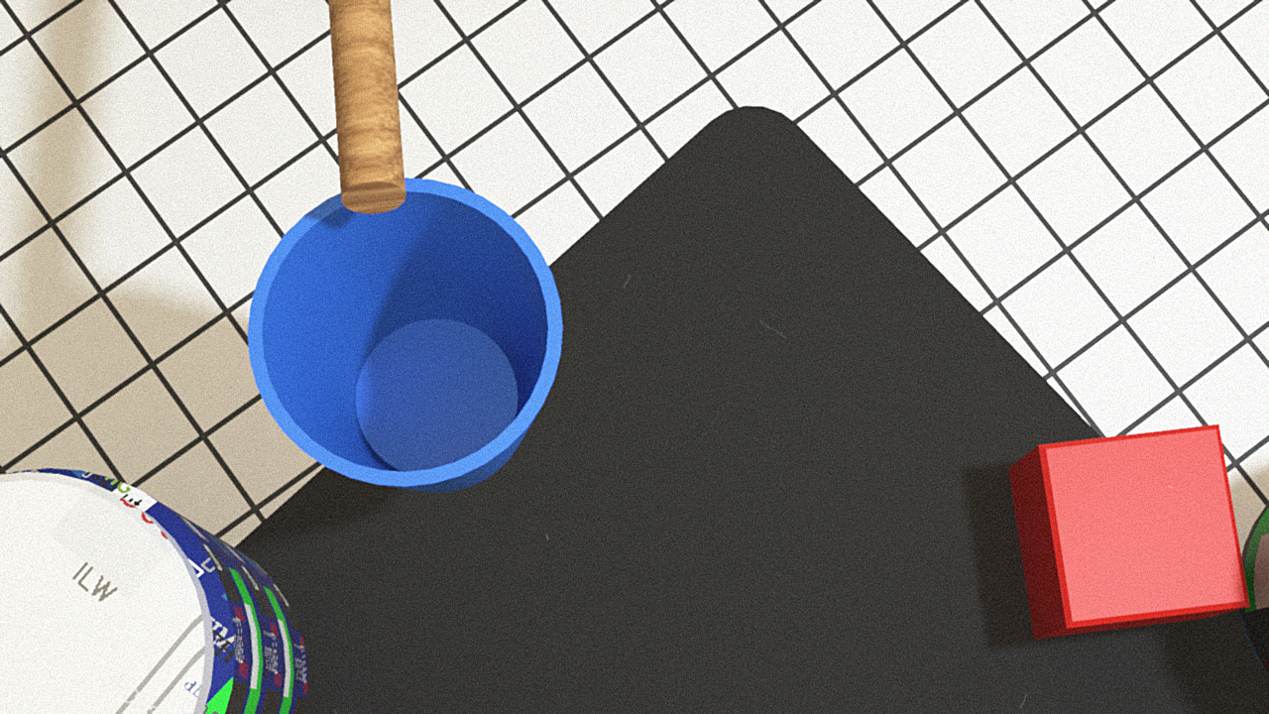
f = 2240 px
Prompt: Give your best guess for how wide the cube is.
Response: 2.4 in

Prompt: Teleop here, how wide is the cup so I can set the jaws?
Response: 2.6 in

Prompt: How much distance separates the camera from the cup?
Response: 21.8 in

